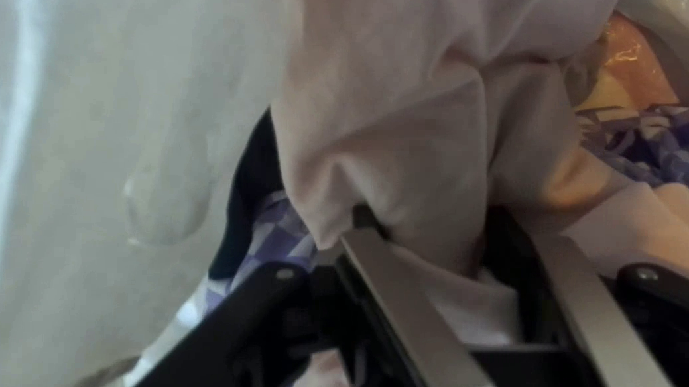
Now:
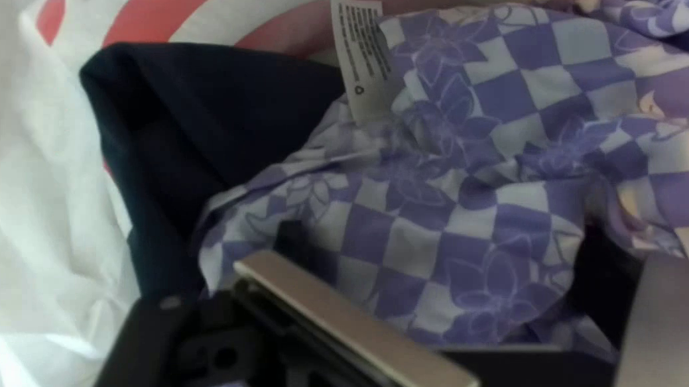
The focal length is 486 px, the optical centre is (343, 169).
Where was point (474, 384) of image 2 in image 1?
on the gripper
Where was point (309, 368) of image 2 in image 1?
on the gripper
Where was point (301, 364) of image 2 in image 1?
on the gripper
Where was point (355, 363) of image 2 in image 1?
on the gripper
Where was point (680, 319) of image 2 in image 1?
on the gripper
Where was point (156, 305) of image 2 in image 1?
on the gripper
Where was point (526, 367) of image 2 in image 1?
on the gripper
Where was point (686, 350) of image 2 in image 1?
on the gripper
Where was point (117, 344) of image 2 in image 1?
on the gripper
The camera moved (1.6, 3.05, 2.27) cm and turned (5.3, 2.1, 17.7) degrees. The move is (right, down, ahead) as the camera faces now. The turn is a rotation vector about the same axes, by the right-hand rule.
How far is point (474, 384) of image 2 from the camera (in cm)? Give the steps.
Same point in image 1: it moves with the camera, so can't triangulate
Depth ~ 7.4 cm
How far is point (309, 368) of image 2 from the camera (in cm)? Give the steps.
Same point in image 1: it moves with the camera, so can't triangulate
Depth ~ 9.2 cm
